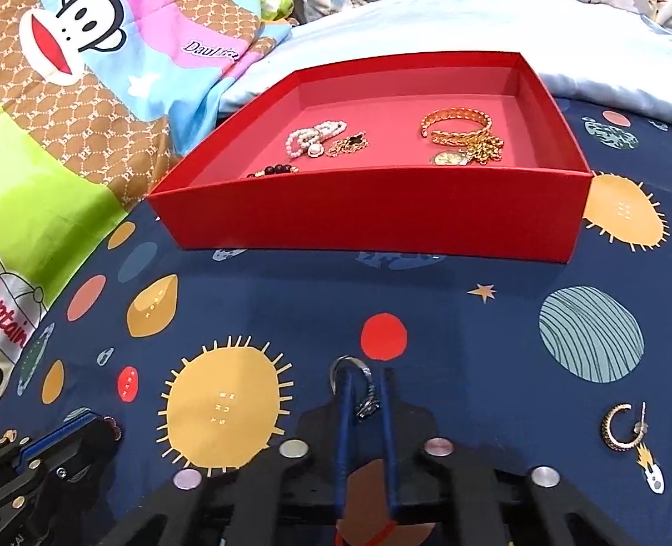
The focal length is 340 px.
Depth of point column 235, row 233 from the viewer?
about 7.6 inches
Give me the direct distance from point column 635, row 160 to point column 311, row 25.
about 32.0 inches
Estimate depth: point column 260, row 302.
about 6.7 inches
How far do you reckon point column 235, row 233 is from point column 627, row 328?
about 8.1 inches
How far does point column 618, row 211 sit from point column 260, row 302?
about 8.2 inches
